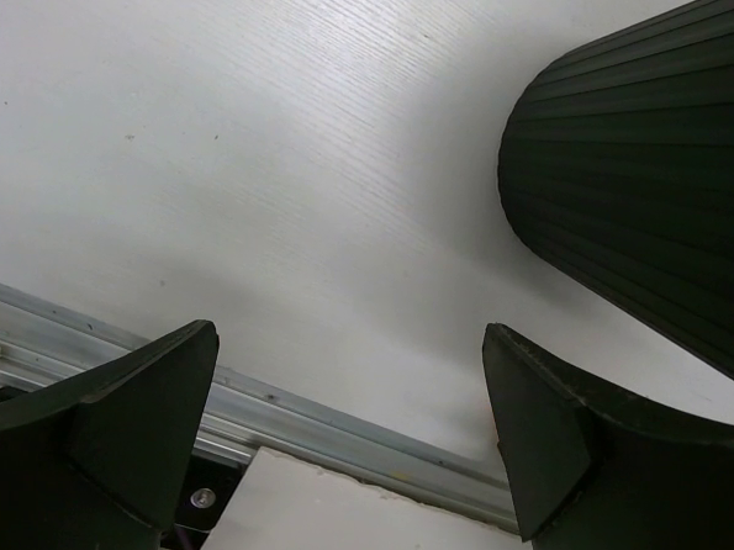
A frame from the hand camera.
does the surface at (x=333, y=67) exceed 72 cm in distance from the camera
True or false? false
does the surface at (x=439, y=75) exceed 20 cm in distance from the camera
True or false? true
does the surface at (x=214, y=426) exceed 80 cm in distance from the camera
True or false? false
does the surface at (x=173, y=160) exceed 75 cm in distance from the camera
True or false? false
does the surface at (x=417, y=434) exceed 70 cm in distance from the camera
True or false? false
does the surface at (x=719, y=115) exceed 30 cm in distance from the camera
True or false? false
